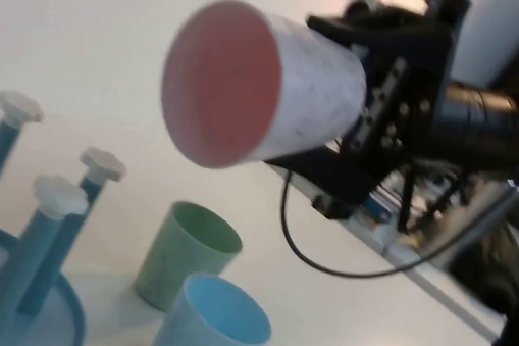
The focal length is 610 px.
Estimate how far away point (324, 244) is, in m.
1.043
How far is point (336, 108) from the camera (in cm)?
30.2
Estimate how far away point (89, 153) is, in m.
0.434
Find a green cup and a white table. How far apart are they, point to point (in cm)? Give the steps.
Green cup: at (188, 249), depth ≈ 55.0 cm
White table: at (325, 337), depth ≈ 74.8 cm
Offset in the image plane ≈ 19.7 cm
Depth offset = 74.8 - 55.0 = 19.8 cm
Distance = sqrt(offset in the image plane^2 + depth offset^2) = sqrt(19.7^2 + 19.8^2) = 27.9 cm
